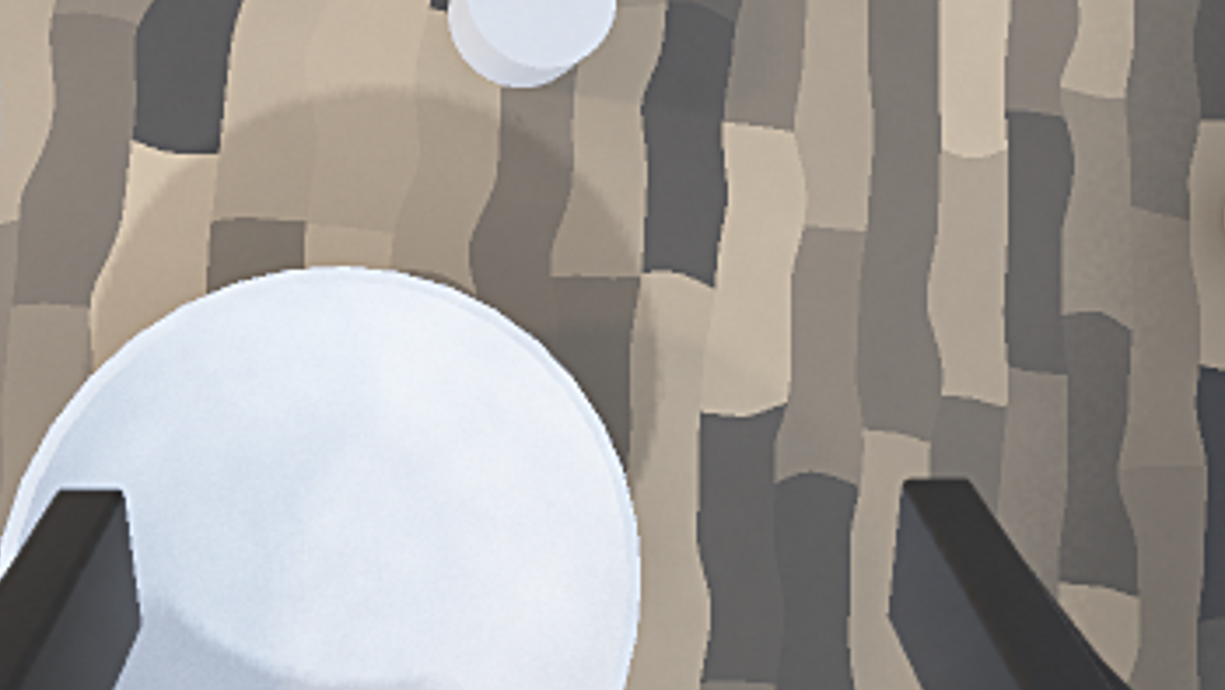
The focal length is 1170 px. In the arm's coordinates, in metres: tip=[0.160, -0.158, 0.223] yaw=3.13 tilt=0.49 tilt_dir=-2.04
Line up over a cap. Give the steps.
Cap: at (533, 1)
Where the gripper would land: (379, 445)
Gap right in the picture: about 0.035 m
Gap up in the picture: about 0.104 m
Picture right, in the arm's axes = (cos(yaw), sin(yaw)) = (cos(3.13), sin(3.13)) = (-1.000, 0.012)
Picture up, in the arm's axes = (-sin(yaw), cos(yaw)) = (-0.012, -1.000)
Move = gap right * picture right + gap up * picture up = 0.035 * (-1.000, 0.012) + 0.104 * (-0.012, -1.000) = (-0.036, -0.104) m
Target = tip + move = (0.160, -0.158) + (-0.036, -0.104) = (0.124, -0.262) m
Distance to move = sqrt((-0.036)^2 + (-0.104)^2) = 0.110 m
Lined up before the move (within 0.02 m)? 0.110 >= 0.02, so no
